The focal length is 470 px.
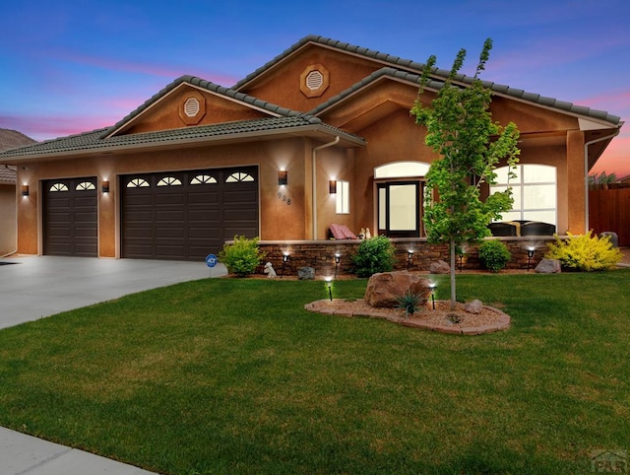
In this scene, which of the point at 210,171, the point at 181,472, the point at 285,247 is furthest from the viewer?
the point at 210,171

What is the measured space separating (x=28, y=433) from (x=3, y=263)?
1433 centimetres

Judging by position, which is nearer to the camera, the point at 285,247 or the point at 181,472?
the point at 181,472

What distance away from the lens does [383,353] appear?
204 inches

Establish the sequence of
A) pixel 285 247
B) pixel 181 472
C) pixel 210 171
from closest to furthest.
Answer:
pixel 181 472
pixel 285 247
pixel 210 171

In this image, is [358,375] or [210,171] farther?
[210,171]

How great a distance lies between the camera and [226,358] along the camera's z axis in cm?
512

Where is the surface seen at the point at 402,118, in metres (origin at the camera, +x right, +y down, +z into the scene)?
(2.64, -3.59, 14.16)

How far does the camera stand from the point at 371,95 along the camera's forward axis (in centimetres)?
1366

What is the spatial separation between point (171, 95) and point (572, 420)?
49.7 feet

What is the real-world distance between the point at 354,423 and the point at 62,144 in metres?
17.5

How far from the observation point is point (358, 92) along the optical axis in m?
13.6

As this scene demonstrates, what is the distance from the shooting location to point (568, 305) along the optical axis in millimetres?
7148

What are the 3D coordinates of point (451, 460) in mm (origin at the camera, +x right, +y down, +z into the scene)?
(881, 1441, 3023)

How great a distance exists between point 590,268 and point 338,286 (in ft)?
18.7

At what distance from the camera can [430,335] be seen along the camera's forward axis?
19.2 ft

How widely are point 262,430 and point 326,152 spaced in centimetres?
1089

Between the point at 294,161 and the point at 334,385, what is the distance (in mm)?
9361

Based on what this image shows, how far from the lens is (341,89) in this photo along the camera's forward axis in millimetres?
16859

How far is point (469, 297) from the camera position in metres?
7.97

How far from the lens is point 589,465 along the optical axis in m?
2.94

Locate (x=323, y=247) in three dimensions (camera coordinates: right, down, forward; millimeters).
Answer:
(205, 253, 11453)

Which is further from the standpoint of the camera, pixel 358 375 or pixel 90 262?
pixel 90 262
